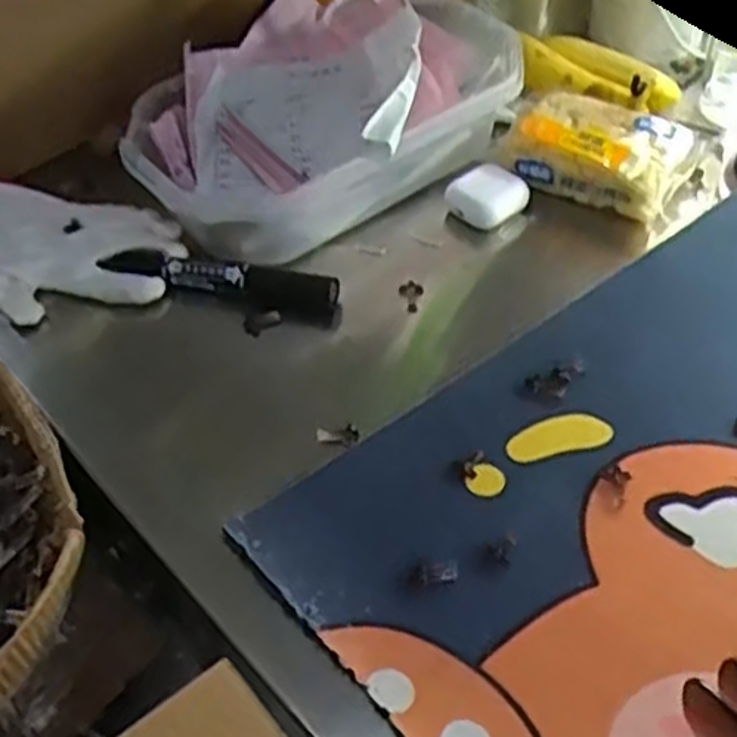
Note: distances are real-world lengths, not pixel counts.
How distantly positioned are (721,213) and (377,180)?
0.734 feet

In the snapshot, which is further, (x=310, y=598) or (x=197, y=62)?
(x=197, y=62)

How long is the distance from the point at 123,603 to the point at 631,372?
1.040 feet

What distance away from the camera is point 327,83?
677 millimetres

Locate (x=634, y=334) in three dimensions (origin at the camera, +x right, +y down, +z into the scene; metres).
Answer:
(0.153, -0.020, 0.567)

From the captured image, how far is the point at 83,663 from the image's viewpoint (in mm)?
535

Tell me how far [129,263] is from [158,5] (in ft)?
0.744

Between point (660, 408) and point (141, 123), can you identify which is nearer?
point (660, 408)

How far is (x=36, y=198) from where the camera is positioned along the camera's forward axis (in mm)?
717

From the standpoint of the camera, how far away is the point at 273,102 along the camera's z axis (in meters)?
0.673

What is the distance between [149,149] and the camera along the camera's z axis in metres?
0.647

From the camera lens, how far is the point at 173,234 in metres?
0.677

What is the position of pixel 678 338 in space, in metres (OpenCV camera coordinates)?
(0.177, -0.017, 0.561)

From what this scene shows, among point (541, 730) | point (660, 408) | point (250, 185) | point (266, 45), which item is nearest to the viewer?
point (541, 730)

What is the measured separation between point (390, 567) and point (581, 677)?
100 mm

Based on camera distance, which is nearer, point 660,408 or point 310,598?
point 310,598

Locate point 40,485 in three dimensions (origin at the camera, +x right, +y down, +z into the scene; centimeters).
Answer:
(-20.6, 7.3, 61.4)

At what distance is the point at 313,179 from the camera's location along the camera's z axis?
0.596 metres

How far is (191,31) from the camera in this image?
31.31 inches

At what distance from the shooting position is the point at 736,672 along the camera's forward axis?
320 mm

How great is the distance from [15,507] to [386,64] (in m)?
0.367

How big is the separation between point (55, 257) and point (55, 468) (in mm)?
193

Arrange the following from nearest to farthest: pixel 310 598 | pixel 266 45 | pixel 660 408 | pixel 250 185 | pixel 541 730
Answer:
1. pixel 541 730
2. pixel 310 598
3. pixel 660 408
4. pixel 250 185
5. pixel 266 45
